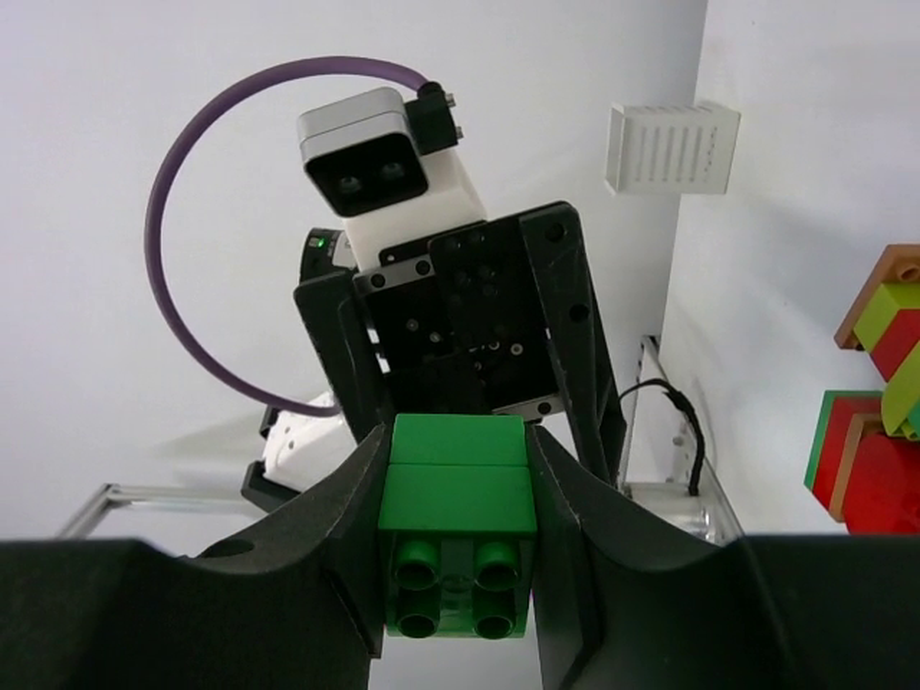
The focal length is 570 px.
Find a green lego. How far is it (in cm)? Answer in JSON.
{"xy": [457, 516], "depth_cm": 11.2}
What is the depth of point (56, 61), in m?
0.744
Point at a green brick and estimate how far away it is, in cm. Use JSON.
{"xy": [426, 439], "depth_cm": 13.3}
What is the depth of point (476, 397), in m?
0.252
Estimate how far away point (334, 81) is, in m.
0.736
